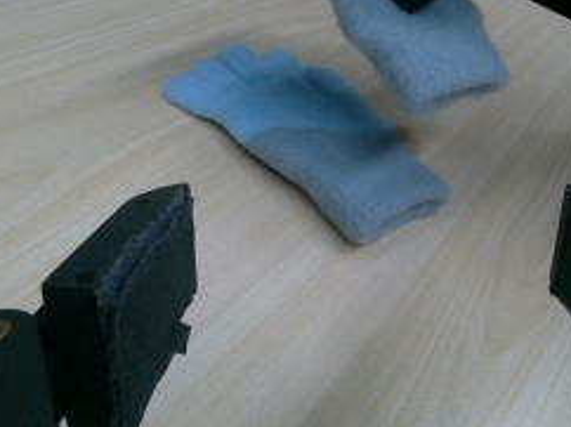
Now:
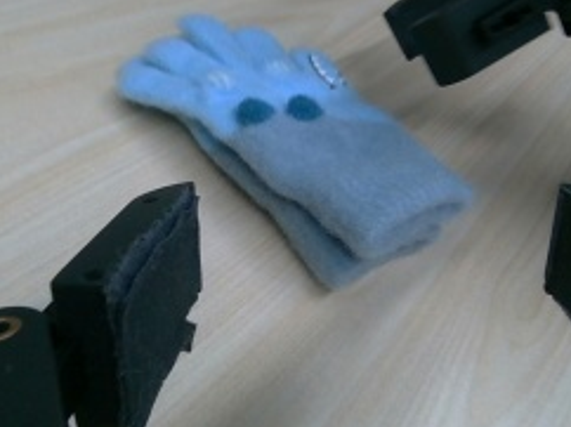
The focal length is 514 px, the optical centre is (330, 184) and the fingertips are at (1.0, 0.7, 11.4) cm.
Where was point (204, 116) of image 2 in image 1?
[234, 117]
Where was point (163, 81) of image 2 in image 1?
[197, 95]
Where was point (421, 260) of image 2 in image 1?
[435, 220]
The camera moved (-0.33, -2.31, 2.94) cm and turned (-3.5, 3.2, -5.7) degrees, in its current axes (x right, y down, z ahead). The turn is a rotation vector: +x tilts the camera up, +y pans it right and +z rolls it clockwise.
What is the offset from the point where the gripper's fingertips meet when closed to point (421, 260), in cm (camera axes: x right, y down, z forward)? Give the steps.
Match in image 1: (435, 220)
Lens distortion: small
Without the rotation = (435, 220) rotated by (3.5, -3.2, 5.7) degrees = (403, 197)
Parallax in y = 197 - 260 = -63 px
Pixels from centre = 197 - 184 = 13 px
Depth = (focal length * move down - pixels from centre * move ahead) / parallax = (514 * (-2.31) - 13 * 2.94) / (-63) = (-1187.34 - 38.22) / (-63) = -1225.56 / (-63) = 19.5 cm
Right of the camera = (x - centre x) * depth / focal length = (421 - 330) * 19.5 / 514 = 3.5 cm
Down from the camera = (y - centre y) * depth / focal length = (260 - 184) * 19.5 / 514 = 2.9 cm
From the fingertips = (right, down, depth) - fingertips = (3.5, 2.9, 19.5) - (1.0, 0.7, 11.4) = (2.5, 2.2, 8.1) cm
Between the fingers? no
